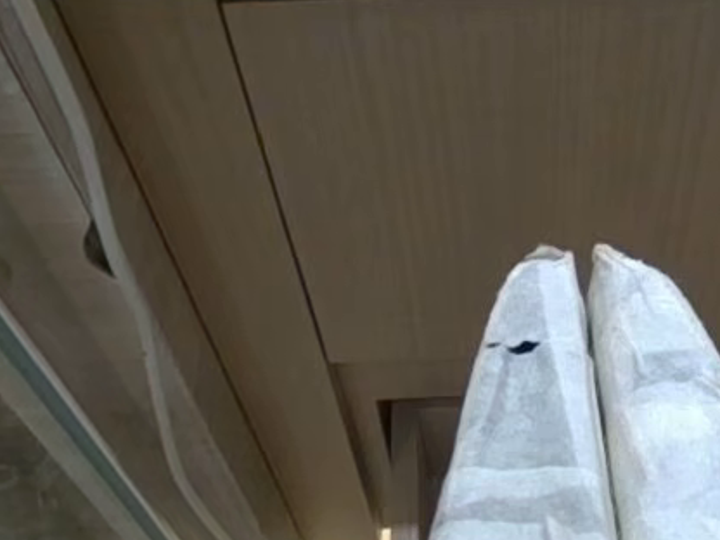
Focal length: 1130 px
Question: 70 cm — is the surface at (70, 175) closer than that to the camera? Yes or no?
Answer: Yes

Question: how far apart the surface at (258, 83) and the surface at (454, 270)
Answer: 15.3 cm

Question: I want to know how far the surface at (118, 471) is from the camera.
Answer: 53.8 cm

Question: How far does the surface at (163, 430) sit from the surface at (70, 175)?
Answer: 16.6 cm

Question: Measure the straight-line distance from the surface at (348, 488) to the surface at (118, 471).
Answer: 25.8 cm

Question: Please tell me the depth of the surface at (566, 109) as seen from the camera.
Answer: 45.1 cm

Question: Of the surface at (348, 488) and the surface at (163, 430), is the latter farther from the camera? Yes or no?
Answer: No

